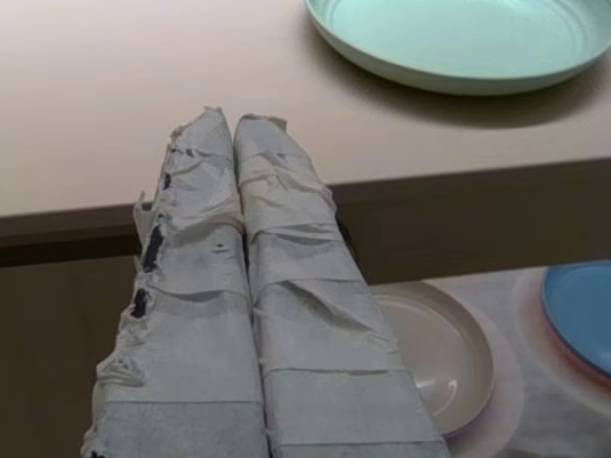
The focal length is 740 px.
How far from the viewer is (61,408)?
1.530ft

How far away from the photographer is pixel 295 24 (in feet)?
1.649

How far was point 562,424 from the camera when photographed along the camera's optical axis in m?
0.784

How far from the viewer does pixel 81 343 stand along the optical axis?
0.428 meters

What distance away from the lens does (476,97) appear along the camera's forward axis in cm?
45.6

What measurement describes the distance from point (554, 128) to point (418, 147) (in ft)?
0.262

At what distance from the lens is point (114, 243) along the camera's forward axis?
15.41 inches

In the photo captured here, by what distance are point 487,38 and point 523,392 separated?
1.393 ft

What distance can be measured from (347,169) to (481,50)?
0.487 feet

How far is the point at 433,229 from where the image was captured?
432 millimetres

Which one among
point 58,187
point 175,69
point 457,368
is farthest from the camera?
point 457,368

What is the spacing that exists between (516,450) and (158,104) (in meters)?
0.517

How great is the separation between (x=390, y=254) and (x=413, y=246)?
0.014 metres

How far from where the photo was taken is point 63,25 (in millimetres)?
486

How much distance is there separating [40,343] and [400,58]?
279mm

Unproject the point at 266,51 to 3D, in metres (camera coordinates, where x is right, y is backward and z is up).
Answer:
(-0.026, -0.478, 0.115)

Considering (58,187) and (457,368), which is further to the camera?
(457,368)

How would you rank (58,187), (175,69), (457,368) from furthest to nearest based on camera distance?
(457,368), (175,69), (58,187)

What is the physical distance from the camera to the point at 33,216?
14.23 inches

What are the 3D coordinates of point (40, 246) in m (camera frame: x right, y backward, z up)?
(-0.144, -0.388, -0.010)

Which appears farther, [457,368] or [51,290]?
[457,368]

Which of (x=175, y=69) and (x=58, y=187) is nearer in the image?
(x=58, y=187)

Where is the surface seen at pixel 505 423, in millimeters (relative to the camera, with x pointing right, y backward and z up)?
(188, -770, -187)
